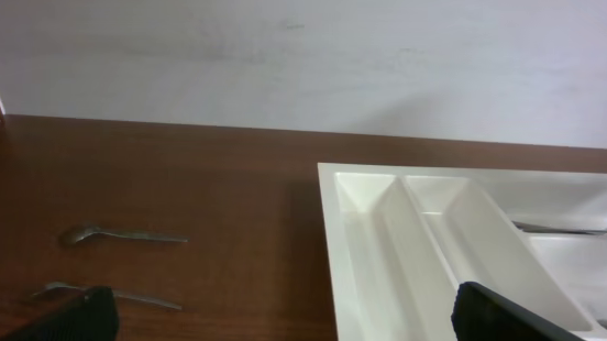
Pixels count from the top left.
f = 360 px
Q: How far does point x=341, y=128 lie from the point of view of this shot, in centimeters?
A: Roughly 62.9 cm.
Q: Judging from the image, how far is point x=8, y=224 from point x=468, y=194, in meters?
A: Roughly 0.499 m.
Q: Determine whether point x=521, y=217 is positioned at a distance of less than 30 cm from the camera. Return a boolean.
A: False
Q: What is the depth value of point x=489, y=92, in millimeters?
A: Roughly 594 mm.
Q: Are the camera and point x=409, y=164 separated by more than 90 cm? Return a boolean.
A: False
